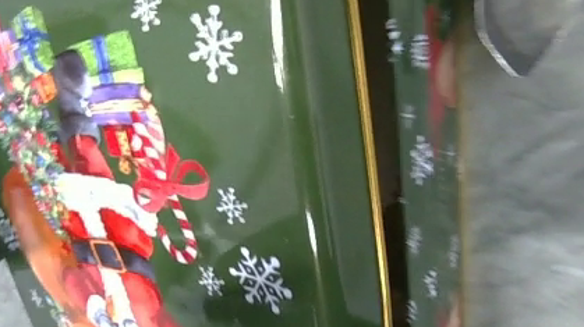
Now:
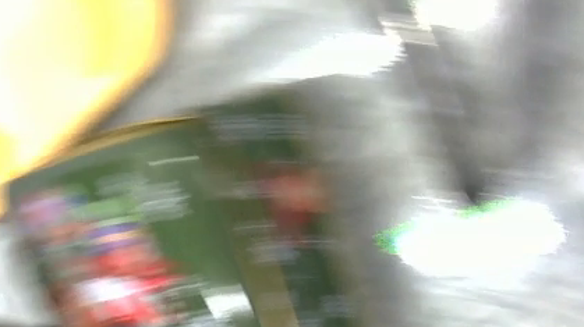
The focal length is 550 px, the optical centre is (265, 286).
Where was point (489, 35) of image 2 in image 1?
out of view
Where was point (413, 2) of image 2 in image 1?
out of view
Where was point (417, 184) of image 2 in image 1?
hidden
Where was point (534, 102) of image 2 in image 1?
out of view
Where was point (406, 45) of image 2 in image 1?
out of view
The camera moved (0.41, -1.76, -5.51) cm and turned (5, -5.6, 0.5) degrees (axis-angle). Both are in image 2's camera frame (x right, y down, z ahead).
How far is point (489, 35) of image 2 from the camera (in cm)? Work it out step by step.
Match in image 1: out of view, so can't triangulate
Depth by eye: about 17.6 cm
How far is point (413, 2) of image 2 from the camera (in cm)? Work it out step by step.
Match in image 1: out of view, so can't triangulate
Depth by eye: about 18.4 cm
